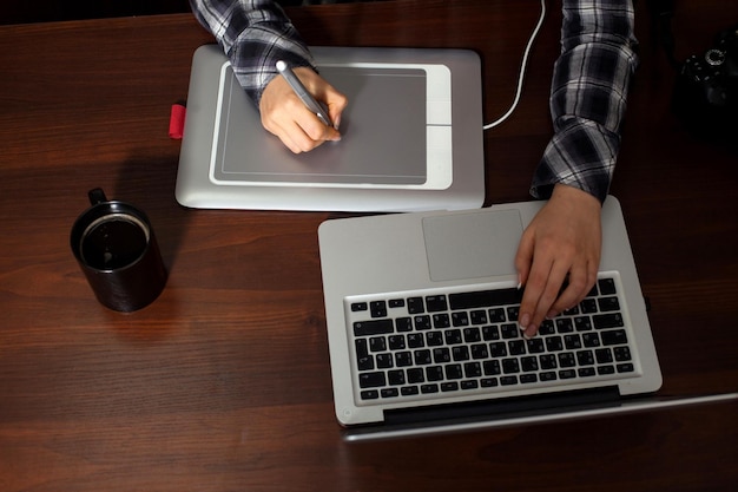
Can you estimate how long the laptop keyboard is? Answer in metres. Just the number.
=> 0.3
Can you estimate how wide the shirt cuff at pixel x=578, y=159 actually is? Answer in metres. Just the number.
=> 0.1
What's the length of the vector from the graphics tablet at pixel x=371, y=151 to the laptop at pixel x=470, y=330? Answer in metres. Just the number.
=> 0.2
Give me the range from the camera to the spacebar key at pixel x=485, y=299. Answer in metres. Just the number.
=> 1.3
What size is the graphics tablet along its longest edge? Answer in metres. Just the number.
=> 0.3
